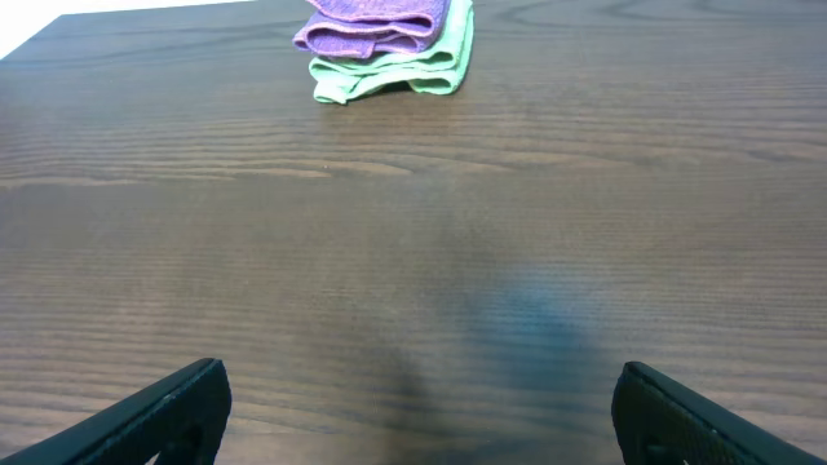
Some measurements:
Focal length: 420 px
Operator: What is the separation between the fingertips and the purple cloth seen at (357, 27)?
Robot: 325 mm
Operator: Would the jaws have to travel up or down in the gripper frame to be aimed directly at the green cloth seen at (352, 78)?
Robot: up
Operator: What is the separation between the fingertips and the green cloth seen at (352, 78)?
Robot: 327 mm
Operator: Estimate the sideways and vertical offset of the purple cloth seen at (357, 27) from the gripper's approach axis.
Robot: left: 49 mm, up: 73 mm
